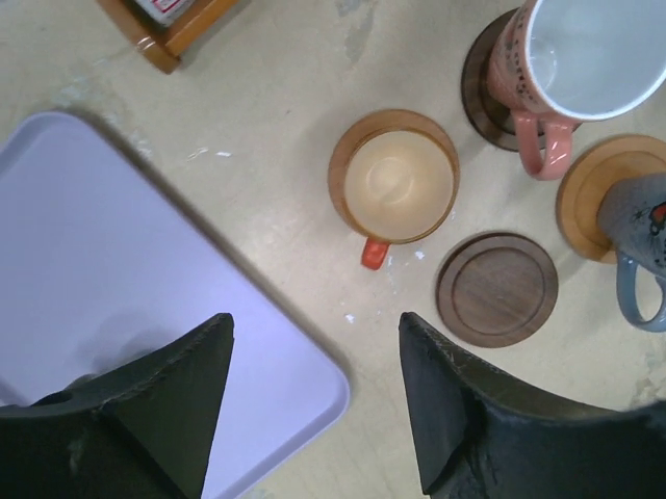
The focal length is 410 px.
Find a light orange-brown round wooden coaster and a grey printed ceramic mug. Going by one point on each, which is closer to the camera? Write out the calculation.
Light orange-brown round wooden coaster: pixel (628, 156), depth ≈ 27.2 cm
Grey printed ceramic mug: pixel (632, 213), depth ≈ 23.8 cm
Compare the depths: 23.8 < 27.2
Answer: grey printed ceramic mug
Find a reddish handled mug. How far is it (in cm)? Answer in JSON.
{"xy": [574, 61], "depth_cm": 23.7}
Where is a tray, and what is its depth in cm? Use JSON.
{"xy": [109, 274], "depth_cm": 30.3}
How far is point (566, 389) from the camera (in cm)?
32.6
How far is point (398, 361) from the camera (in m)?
0.32
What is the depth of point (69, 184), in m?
0.28
